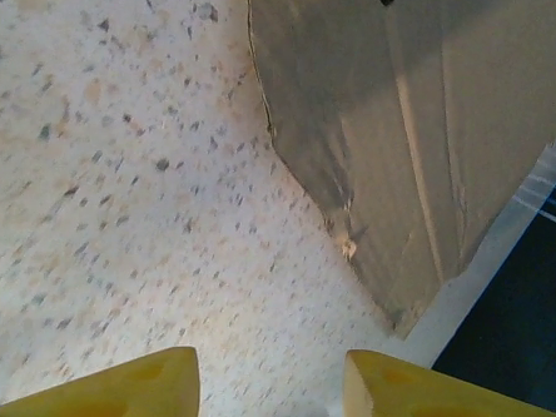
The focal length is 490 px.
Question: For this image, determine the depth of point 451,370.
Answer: 64.2 centimeters

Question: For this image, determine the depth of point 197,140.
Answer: 12.1 centimeters

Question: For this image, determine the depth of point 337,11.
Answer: 12.3 centimeters

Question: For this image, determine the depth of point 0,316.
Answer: 10.5 centimeters

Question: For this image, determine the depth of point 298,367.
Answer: 25.7 centimeters

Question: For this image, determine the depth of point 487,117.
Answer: 26.8 centimeters

